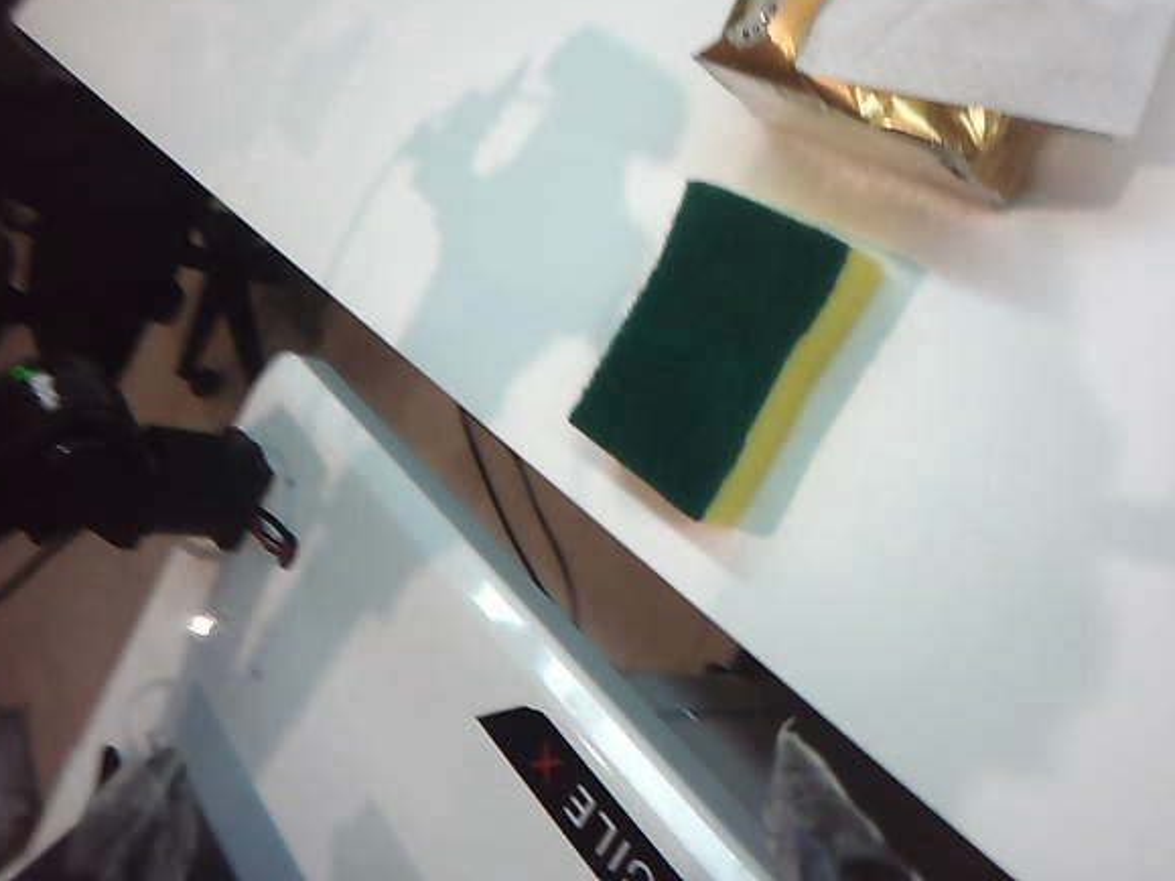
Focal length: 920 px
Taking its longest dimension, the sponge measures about 0.100 metres.
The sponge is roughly 0.069 metres across.
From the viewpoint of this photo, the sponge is 0.302 metres away.
